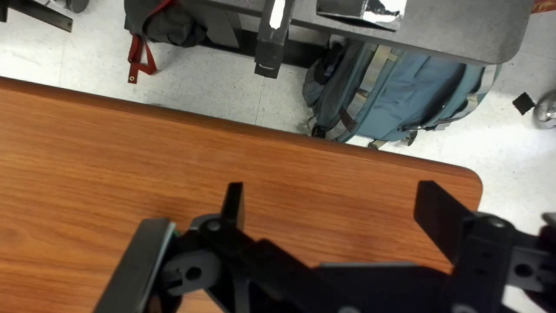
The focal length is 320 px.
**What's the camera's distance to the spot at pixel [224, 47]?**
95.2 cm

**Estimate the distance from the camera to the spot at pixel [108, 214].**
26.2 cm

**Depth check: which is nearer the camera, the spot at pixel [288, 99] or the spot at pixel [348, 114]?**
the spot at pixel [348, 114]

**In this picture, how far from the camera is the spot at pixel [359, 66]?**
61.8 cm

